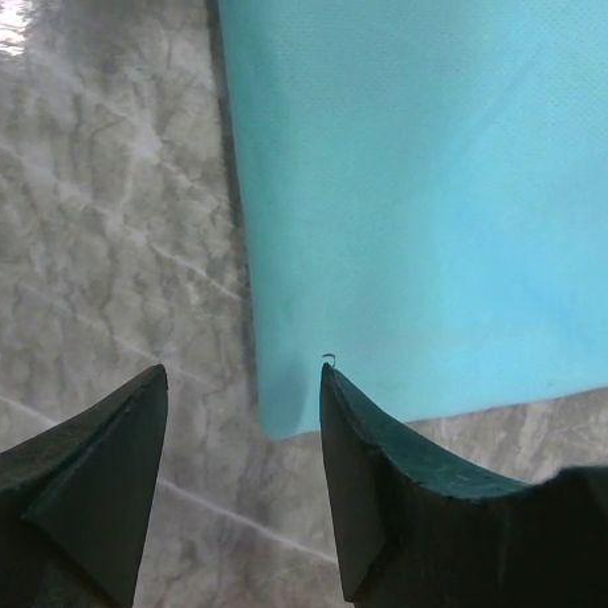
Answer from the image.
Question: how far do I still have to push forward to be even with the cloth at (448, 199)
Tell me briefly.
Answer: Roughly 2.4 inches ahead of the tips.

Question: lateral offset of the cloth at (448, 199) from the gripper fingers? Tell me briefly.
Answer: Approximately 2.7 inches right.

